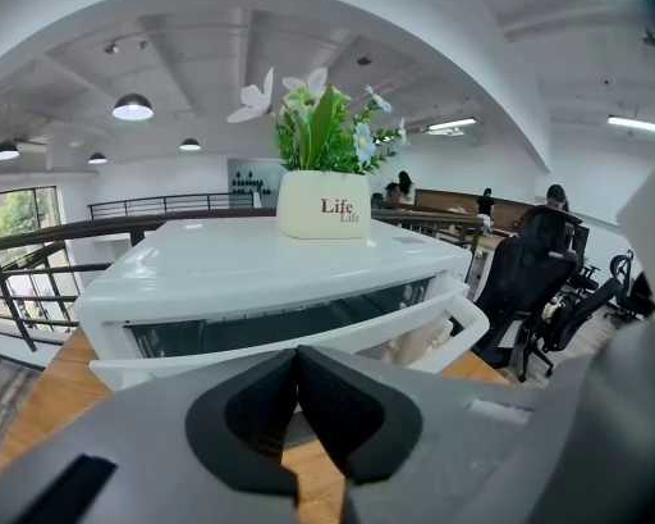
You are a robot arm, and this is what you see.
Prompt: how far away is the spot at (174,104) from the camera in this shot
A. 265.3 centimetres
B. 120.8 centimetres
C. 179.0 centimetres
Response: A

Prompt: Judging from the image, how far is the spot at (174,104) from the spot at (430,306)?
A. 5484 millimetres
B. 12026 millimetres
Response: A

